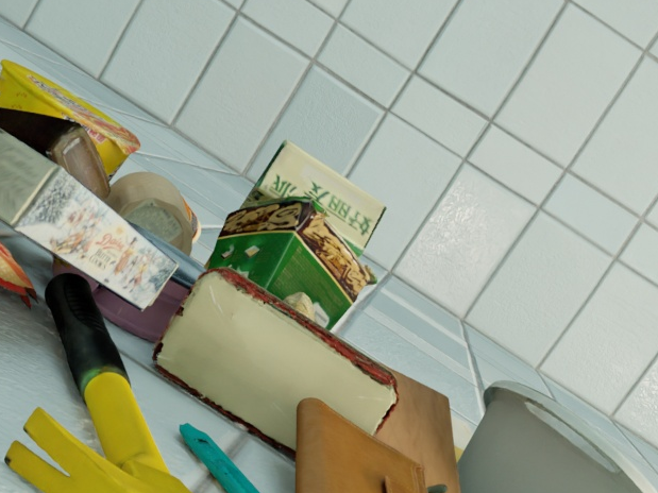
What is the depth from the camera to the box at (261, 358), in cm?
70.6
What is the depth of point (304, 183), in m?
0.935
